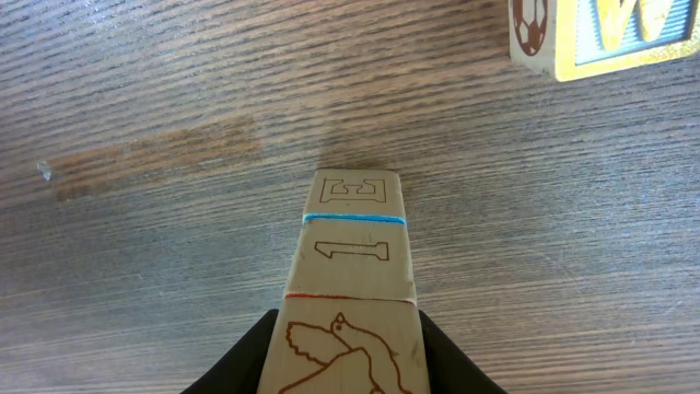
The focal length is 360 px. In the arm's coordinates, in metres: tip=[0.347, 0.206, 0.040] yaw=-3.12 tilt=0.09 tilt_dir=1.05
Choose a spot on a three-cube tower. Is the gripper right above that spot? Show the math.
Three-cube tower: at (352, 246)
Spot straight below the gripper: (353, 221)
Error right in the picture ≈ 0.001 m
Error up in the picture ≈ 0.020 m (measured parallel to the ground, though from here the point appears below the landing spot)
Picture right, in the arm's axes = (cos(yaw), sin(yaw)) = (cos(-3.12), sin(-3.12)) = (-1.000, -0.022)
Picture up, in the arm's axes = (-sin(yaw), cos(yaw)) = (0.022, -1.000)
Move = error right * picture right + error up * picture up = 0.001 * (-1.000, -0.022) + 0.020 * (0.022, -1.000) = (-0.001, -0.020) m
Goal = tip + move = (0.347, 0.206) + (-0.001, -0.020) = (0.346, 0.186) m
Length of the move = sqrt((-0.001)^2 + (-0.020)^2) = 0.02002 m
Lined up (within 0.02 m)? 0.02002 >= 0.02, so no
